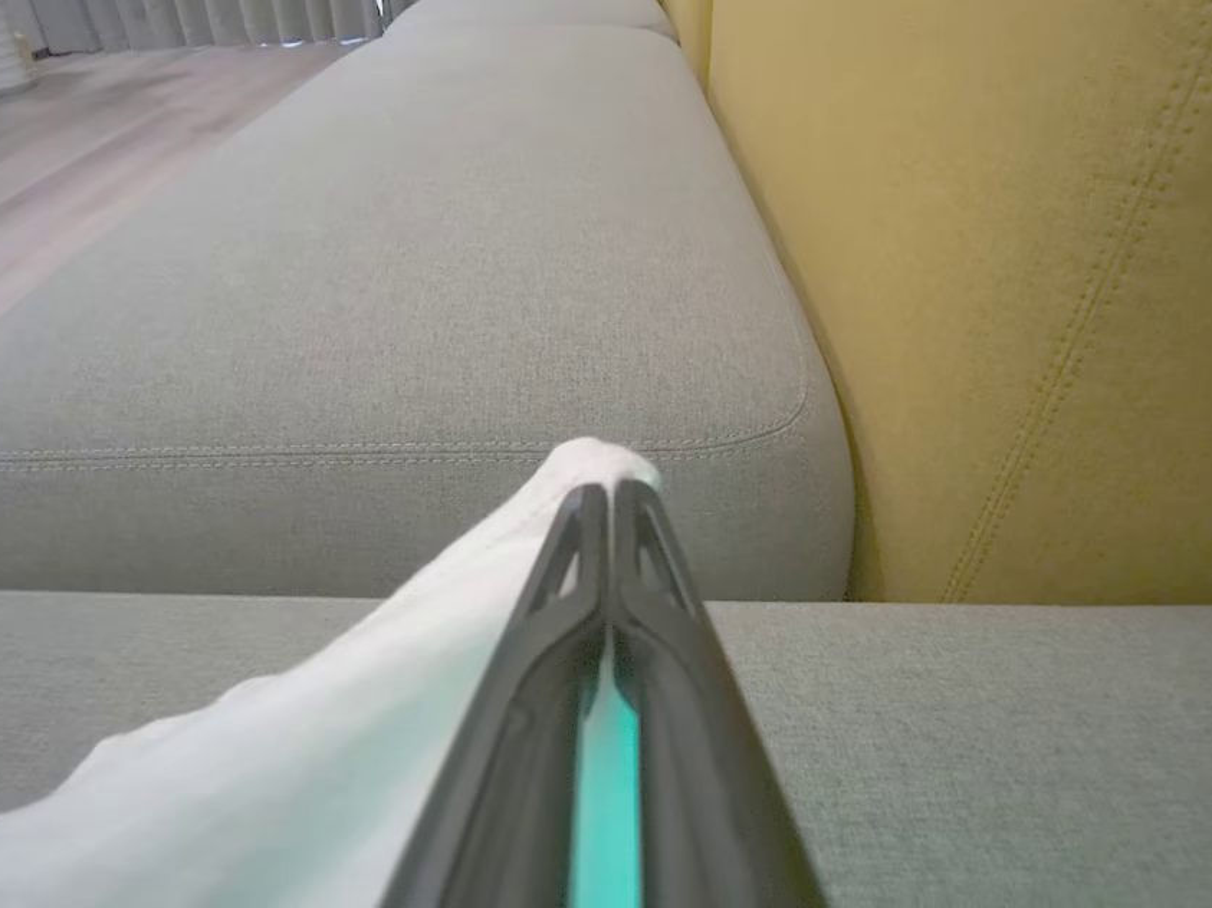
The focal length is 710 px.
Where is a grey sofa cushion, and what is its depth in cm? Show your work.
Pixel: (450, 280)
Opposite edges: (18, 306), (801, 314)
Span in the image = √((801 - 18)² + (314 - 306)²) = 783 px
Physical span ≈ 49.6 cm
Distance from the camera = focal length × physical span / span in the image = 710 × 49.6 / 783 = 45.0 cm
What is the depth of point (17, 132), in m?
2.15
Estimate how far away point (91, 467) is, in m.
0.36
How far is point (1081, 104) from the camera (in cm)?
23.7
